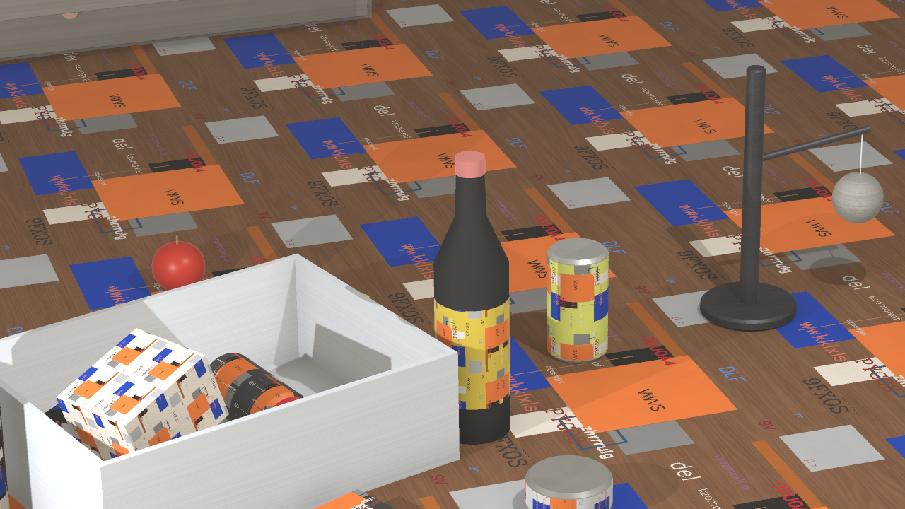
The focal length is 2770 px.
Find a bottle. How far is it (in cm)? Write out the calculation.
Pixel: (475, 307)
Edge pixels: (469, 150), (473, 444)
Size in the image = √((473 - 469)² + (444 - 150)²) = 294 px
Real size ≈ 30.7 cm
Depth = focal length · real size / size in the image = 2770 · 30.7 / 294 = 289.2 cm
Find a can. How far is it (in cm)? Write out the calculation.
Pixel: (568, 484)
Edge pixels: (525, 482), (612, 482)
Size in the image = 612 - 525 = 87 px
Real size ≈ 8.4 cm
Depth = focal length · real size / size in the image = 2770 · 8.4 / 87 = 267.4 cm
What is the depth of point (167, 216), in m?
3.37
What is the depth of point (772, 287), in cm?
312.7
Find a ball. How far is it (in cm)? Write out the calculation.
Pixel: (857, 197)
Edge pixels: (832, 197), (883, 197)
Size in the image = 883 - 832 = 51 px
Real size ≈ 5.5 cm
Depth = focal length · real size / size in the image = 2770 · 5.5 / 51 = 298.7 cm
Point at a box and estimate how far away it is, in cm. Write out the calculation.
Pixel: (141, 396)
Edge pixels: (65, 420), (209, 363)
Size in the image = √((209 - 65)² + (420 - 363)²) = 155 px
Real size ≈ 14.9 cm
Depth = focal length · real size / size in the image = 2770 · 14.9 / 155 = 266.3 cm
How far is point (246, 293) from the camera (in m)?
2.94
